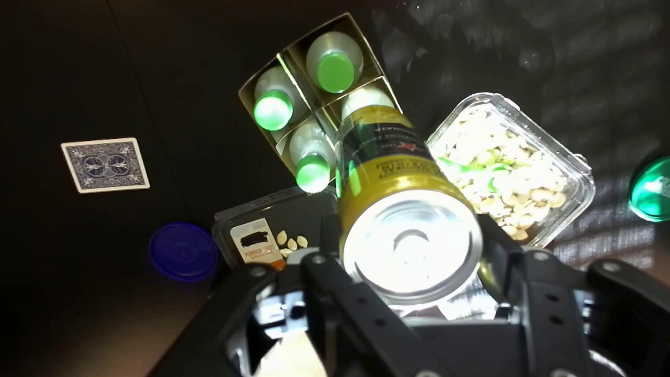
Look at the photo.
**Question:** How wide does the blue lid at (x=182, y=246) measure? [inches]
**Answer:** 3.6 in

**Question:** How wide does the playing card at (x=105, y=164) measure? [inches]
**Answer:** 3.6 in

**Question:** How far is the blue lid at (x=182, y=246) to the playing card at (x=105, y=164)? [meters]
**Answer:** 0.137 m

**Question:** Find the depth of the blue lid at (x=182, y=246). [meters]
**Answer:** 0.508 m

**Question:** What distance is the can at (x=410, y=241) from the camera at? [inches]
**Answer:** 6.1 in

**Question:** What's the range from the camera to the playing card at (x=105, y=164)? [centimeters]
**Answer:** 46.7 cm

